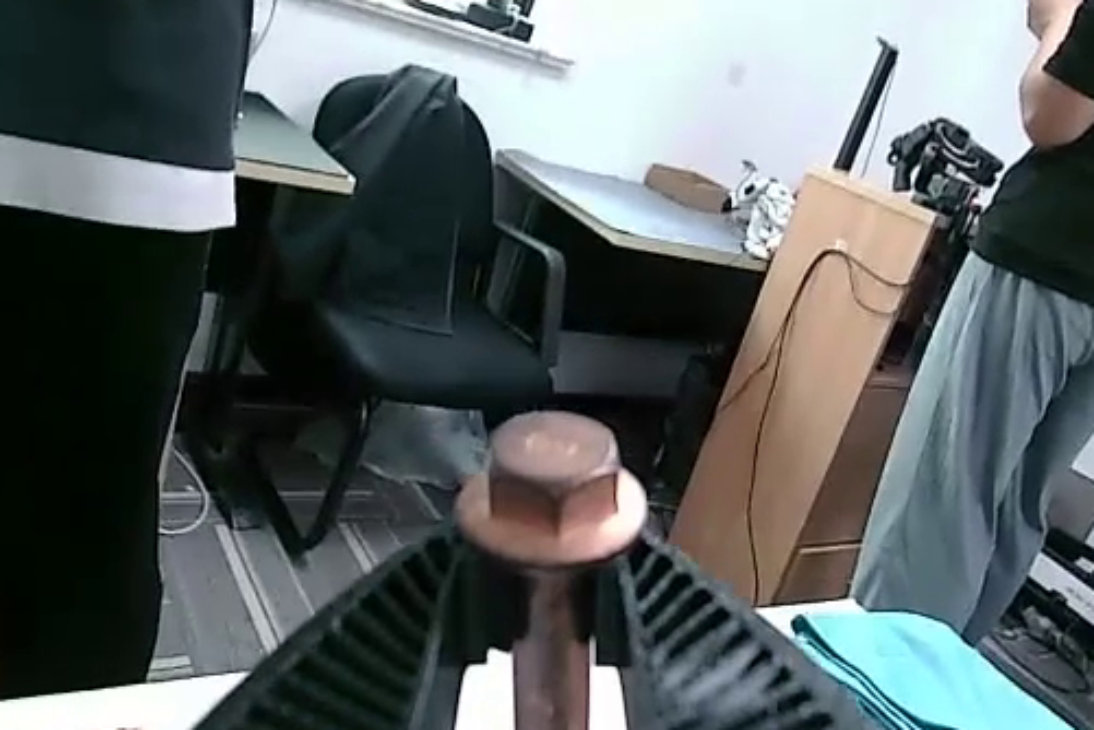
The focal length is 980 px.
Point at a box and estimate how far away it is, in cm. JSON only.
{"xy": [697, 193], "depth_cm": 278.9}
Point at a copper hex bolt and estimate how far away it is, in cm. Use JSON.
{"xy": [557, 505], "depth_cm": 11.7}
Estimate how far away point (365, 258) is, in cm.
209.6
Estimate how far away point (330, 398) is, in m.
2.421
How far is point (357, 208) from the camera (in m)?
2.054
